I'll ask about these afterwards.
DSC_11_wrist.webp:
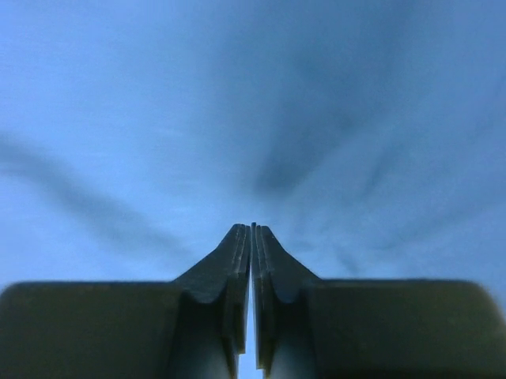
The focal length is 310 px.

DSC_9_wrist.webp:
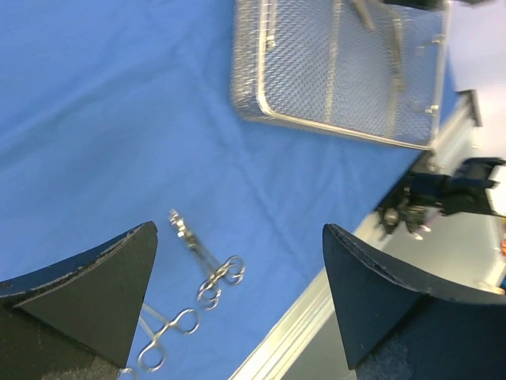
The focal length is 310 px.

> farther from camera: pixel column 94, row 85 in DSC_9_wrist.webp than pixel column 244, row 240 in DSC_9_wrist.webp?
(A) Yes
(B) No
B
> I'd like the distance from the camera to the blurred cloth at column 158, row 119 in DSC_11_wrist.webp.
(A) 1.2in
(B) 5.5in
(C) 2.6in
B
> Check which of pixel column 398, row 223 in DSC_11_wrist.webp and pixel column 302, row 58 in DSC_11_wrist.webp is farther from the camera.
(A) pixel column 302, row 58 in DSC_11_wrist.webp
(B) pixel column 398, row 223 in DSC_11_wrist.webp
B
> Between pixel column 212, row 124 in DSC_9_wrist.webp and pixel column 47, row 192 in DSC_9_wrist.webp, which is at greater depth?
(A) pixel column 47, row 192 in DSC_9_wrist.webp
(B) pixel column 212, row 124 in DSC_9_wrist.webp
B
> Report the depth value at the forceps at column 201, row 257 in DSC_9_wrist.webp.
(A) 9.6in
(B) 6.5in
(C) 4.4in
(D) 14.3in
D
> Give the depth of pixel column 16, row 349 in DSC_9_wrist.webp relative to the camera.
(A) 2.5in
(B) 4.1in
A
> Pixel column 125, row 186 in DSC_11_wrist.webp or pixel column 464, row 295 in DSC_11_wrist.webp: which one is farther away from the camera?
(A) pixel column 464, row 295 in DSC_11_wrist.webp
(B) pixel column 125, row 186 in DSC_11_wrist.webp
B
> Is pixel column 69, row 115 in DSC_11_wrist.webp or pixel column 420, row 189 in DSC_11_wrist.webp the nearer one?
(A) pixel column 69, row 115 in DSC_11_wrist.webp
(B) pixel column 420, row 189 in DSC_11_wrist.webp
A
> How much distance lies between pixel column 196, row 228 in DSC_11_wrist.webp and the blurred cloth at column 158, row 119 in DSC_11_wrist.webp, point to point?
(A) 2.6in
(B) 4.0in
A
